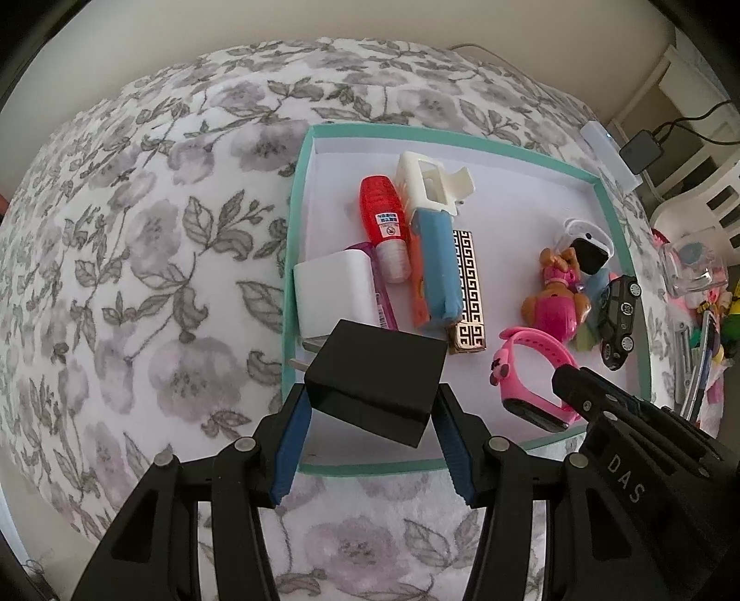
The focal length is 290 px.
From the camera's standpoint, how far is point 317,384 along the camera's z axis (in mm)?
104

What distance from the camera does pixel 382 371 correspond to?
0.343 feet

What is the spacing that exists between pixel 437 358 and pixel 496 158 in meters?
0.200

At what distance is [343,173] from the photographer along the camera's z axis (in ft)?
0.644

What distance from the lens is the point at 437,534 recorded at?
14.5 centimetres

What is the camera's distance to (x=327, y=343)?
11.3 cm

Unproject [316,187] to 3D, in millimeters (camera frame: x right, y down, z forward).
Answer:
(-39, -96, 192)

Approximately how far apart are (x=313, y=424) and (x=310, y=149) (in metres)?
0.186

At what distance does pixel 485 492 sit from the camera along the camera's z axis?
6.1 cm

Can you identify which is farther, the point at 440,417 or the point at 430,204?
the point at 430,204

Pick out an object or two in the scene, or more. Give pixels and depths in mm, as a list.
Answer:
- white charger (333, 291): 141 mm
- pink watch (532, 370): 173 mm
- black box (375, 379): 102 mm
- teal-rimmed tray (370, 467): 133 mm
- floral cloth (139, 278): 170 mm

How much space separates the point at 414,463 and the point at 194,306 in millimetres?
171

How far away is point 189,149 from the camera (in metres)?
0.191

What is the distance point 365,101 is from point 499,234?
0.607 ft

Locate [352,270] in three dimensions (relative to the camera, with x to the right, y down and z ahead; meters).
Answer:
(-0.008, -0.023, 0.140)

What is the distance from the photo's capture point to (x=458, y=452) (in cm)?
8.0

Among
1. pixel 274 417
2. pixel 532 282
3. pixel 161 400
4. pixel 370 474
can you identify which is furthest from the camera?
pixel 532 282

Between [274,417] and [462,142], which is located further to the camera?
[462,142]
